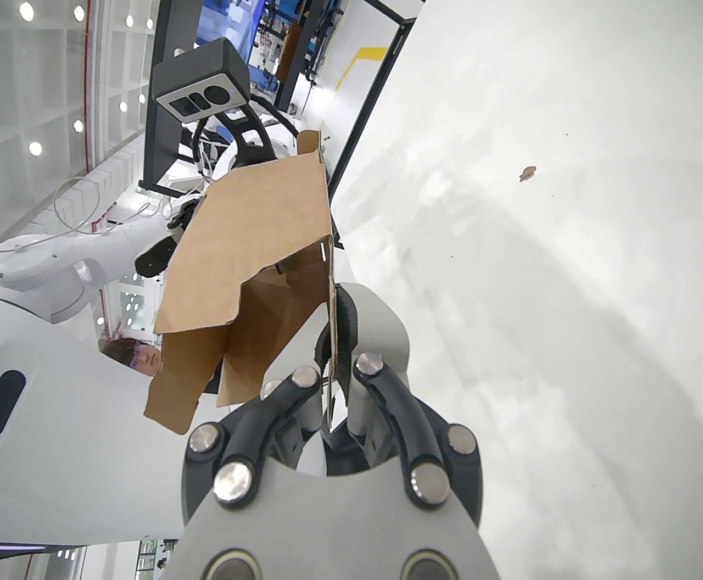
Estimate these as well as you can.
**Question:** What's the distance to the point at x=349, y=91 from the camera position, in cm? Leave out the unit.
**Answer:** 238.3

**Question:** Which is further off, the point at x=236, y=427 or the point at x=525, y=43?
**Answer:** point at x=525, y=43

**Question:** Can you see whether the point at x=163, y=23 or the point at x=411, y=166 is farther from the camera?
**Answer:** point at x=163, y=23

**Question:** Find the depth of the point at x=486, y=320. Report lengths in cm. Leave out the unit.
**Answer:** 22.5

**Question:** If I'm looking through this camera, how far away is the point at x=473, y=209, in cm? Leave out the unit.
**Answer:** 26.0

